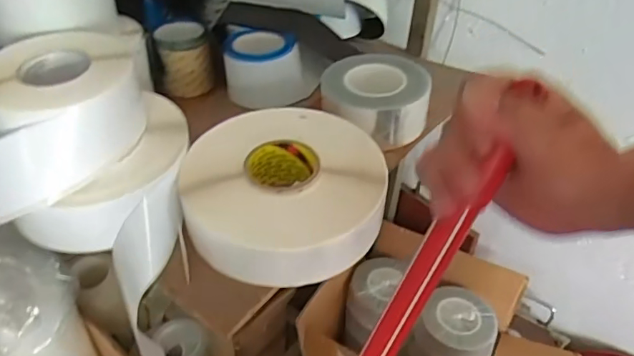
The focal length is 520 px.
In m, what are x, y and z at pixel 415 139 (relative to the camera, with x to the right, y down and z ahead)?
(0.132, -0.052, 0.712)

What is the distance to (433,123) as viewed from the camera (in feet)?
2.410

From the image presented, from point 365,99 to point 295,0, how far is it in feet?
0.919

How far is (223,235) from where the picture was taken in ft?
1.643

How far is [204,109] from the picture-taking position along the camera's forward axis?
798mm

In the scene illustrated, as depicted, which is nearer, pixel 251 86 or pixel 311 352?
pixel 251 86

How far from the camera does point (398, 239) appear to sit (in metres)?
1.117

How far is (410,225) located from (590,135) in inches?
33.26

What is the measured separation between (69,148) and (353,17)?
0.555m

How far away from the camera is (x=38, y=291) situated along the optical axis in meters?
0.709

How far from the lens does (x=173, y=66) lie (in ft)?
2.538

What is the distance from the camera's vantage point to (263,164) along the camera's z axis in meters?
0.622

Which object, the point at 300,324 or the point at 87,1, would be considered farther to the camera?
the point at 300,324

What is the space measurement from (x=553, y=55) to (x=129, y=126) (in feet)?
2.163

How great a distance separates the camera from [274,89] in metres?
0.794

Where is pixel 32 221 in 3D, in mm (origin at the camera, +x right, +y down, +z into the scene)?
(-308, 48, 541)

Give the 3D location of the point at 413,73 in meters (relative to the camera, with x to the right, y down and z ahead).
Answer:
(0.131, -0.142, 0.725)

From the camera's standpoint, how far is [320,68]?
0.790 meters

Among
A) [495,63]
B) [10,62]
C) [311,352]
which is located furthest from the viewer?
[311,352]

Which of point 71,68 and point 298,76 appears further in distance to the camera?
point 298,76

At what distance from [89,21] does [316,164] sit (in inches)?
14.29

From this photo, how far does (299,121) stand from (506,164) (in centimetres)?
38.8

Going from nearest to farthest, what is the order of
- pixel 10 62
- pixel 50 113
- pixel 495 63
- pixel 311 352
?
pixel 50 113
pixel 10 62
pixel 495 63
pixel 311 352
